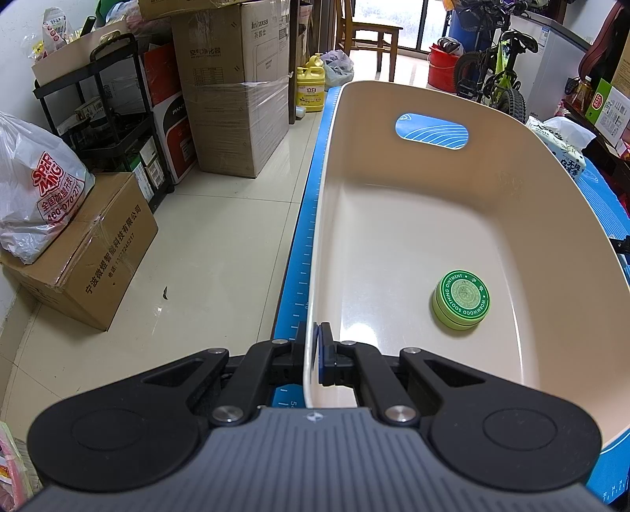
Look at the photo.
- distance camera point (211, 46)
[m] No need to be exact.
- 0.63 m.
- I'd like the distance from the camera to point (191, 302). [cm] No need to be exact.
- 72 cm.
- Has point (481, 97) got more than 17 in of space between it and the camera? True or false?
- True.
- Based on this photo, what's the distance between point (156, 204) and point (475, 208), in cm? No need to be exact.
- 97 cm.
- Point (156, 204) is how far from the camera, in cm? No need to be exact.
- 91 cm.
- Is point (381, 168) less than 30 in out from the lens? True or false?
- True.
